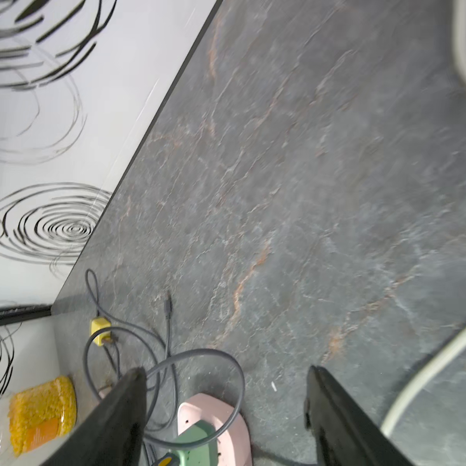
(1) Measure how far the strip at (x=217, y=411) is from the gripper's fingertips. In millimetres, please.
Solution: Around 244 mm, I'd say.
